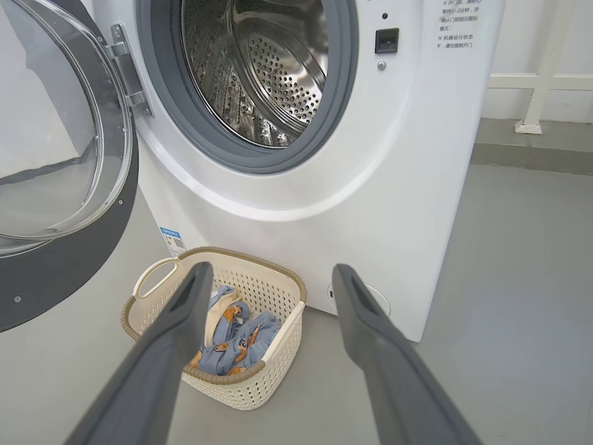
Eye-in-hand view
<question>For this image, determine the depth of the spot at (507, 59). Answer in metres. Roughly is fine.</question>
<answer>0.93 m.</answer>
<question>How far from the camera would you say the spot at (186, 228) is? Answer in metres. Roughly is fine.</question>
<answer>The camera is 0.63 m from the spot at (186, 228).</answer>
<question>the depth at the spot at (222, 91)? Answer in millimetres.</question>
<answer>I'd estimate 584 mm.</answer>
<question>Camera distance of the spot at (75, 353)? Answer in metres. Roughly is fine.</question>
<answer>About 0.56 m.</answer>
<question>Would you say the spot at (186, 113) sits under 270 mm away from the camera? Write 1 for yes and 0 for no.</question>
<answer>0</answer>
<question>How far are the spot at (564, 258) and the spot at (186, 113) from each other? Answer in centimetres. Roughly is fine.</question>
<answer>It comes to 79 cm.</answer>
